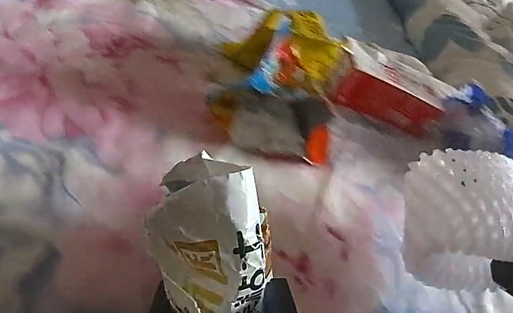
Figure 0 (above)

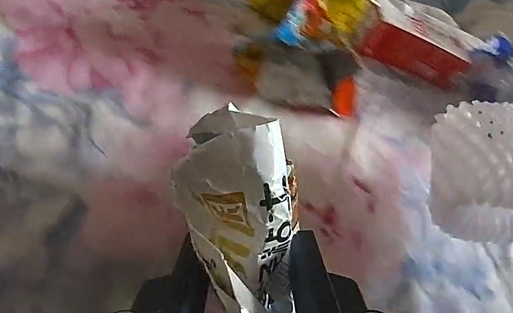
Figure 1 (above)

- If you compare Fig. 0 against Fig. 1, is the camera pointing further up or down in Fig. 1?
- down
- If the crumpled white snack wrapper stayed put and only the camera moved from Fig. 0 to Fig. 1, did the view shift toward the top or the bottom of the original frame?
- the bottom
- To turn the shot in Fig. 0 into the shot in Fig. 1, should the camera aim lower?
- yes
